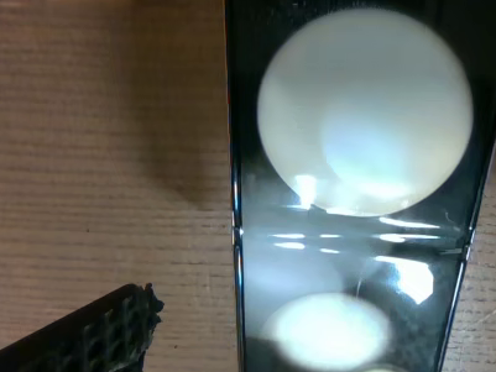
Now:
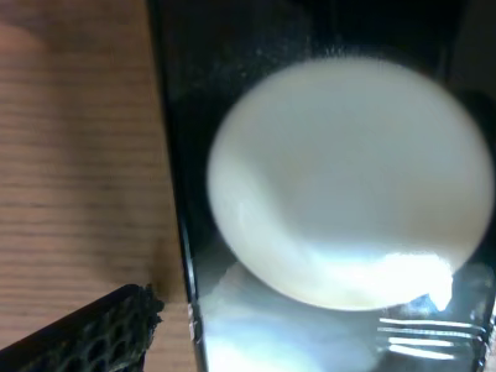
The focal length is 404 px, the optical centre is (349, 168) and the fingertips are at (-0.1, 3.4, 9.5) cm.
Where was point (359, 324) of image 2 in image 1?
[368, 230]
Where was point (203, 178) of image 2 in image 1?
[253, 104]
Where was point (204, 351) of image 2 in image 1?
[242, 256]
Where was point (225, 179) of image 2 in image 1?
[271, 104]
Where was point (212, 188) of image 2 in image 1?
[260, 111]
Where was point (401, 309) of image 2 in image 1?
[401, 215]
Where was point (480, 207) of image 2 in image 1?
[463, 125]
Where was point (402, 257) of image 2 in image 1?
[403, 164]
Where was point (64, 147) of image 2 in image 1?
[139, 84]
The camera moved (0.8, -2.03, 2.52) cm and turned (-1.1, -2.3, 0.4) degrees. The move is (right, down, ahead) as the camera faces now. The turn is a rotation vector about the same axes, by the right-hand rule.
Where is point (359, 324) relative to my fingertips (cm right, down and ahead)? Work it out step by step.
Match in image 1: (368, 230)
Lens distortion: small
Without the rotation = (368, 230) rotated by (1.1, 2.3, -0.4) degrees = (385, 222)
Parallax in y = 222 - 324 = -102 px
Pixels from centre = 222 - 168 = 54 px
Depth = (focal length · move down - pixels from centre · move ahead) / parallax = (404 · (-2.03) - 54 · 2.52) / (-102) = (-820.12 - 136.08) / (-102) = -956.2 / (-102) = 9.4 cm
Right of the camera = (x - centre x) · depth / focal length = (359 - 349) · 9.4 / 404 = 0.2 cm
Down from the camera = (y - centre y) · depth / focal length = (324 - 168) · 9.4 / 404 = 3.6 cm
Offset = (right, down, depth) - fingertips = (0.2, 3.6, 9.4) - (-0.1, 3.4, 9.5) = (0.3, 0.2, -0.1) cm
If I closed now, would that point be between the fingertips? yes
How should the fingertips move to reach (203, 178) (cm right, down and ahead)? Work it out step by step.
Match in image 1: (253, 104)
Lens distortion: small
Without the rotation = (253, 104) rotated by (1.1, 2.3, -0.4) degrees = (269, 97)
Parallax in y = 97 - 178 = -81 px
Pixels from centre = 97 - 168 = -71 px
Depth = (focal length · move down - pixels from centre · move ahead) / parallax = (404 · (-2.03) - (-71) · 2.52) / (-81) = (-820.12 - (-178.92)) / (-81) = -641.2 / (-81) = 7.9 cm
Right of the camera = (x - centre x) · depth / focal length = (203 - 349) · 7.9 / 404 = -2.9 cm
Down from the camera = (y - centre y) · depth / focal length = (178 - 168) · 7.9 / 404 = 0.2 cm
Offset = (right, down, depth) - fingertips = (-2.9, 0.2, 7.9) - (-0.1, 3.4, 9.5) = (-2.8, -3.2, -1.6) cm
If I closed now, would that point be between the fingertips? no
